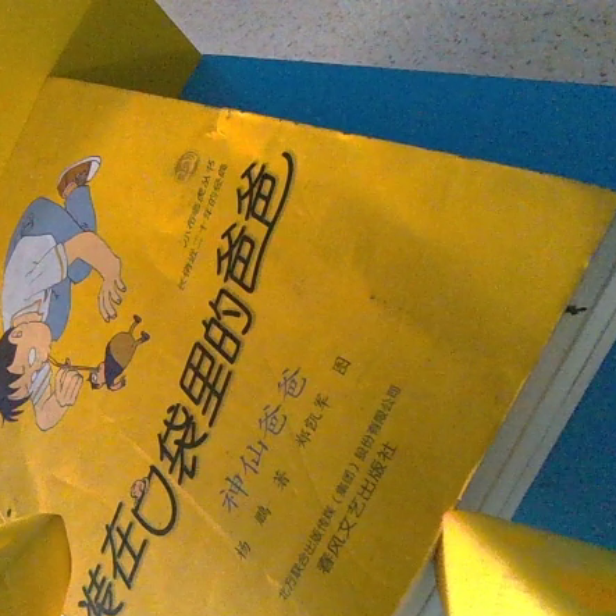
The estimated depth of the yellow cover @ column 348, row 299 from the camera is 0.112 meters.
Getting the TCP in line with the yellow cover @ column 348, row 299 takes 0.020 meters to the right and 0.030 meters up.
